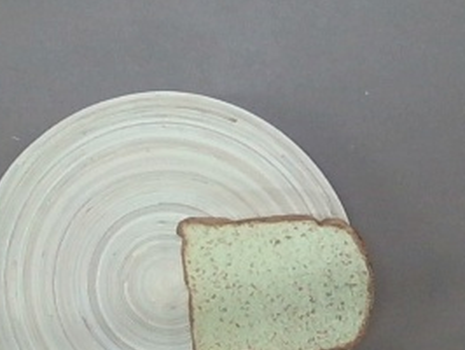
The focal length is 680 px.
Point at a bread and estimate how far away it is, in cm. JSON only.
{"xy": [280, 286], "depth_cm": 50.7}
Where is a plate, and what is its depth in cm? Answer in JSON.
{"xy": [79, 284], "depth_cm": 54.6}
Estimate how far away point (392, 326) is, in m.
0.556
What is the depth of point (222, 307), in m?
0.524
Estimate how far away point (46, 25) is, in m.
0.530
